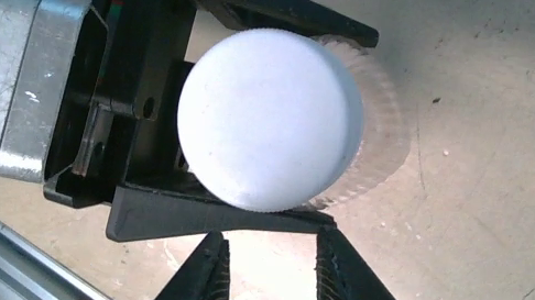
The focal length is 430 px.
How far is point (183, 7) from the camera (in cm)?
17.1
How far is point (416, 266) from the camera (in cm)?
27.1
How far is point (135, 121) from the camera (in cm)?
16.1
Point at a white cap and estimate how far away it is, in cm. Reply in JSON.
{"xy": [272, 112], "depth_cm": 8.8}
